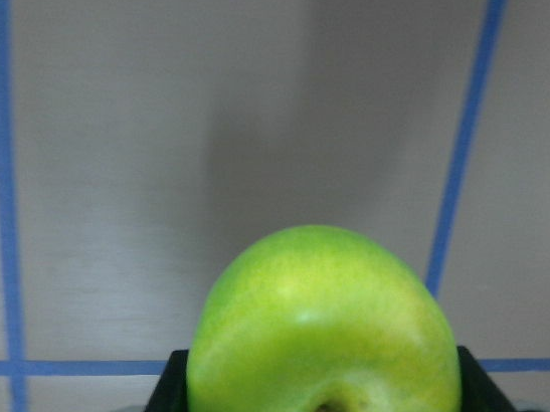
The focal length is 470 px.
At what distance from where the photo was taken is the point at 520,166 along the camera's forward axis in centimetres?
26.5

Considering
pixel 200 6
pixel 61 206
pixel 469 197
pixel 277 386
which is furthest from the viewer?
pixel 469 197

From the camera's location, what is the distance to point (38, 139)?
23.6cm

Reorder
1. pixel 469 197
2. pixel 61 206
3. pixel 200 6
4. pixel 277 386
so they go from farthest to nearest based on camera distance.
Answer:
pixel 469 197, pixel 61 206, pixel 200 6, pixel 277 386

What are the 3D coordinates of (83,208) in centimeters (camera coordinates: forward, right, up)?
(24.9, -10.1, -0.1)

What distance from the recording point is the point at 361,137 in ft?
0.824

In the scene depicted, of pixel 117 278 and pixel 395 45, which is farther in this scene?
pixel 117 278

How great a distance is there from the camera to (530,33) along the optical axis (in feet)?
0.798

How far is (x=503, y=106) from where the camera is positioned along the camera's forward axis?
25.3 cm

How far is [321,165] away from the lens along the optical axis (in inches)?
9.99

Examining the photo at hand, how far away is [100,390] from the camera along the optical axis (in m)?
0.283

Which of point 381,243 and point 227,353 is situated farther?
point 381,243

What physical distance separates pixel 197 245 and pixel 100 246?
0.172ft

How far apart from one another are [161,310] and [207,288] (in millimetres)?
29

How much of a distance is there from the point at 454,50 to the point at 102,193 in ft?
0.657

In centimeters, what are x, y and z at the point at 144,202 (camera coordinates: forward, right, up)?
(25.1, -7.0, 0.2)

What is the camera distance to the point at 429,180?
0.262 meters

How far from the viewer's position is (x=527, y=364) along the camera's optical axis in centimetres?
30.7

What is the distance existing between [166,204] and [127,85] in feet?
0.211

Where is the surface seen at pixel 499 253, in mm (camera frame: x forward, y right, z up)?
(281, 136, -29)

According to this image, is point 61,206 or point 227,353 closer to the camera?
point 227,353

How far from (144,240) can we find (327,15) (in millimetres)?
153

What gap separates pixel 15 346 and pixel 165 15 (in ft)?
0.663
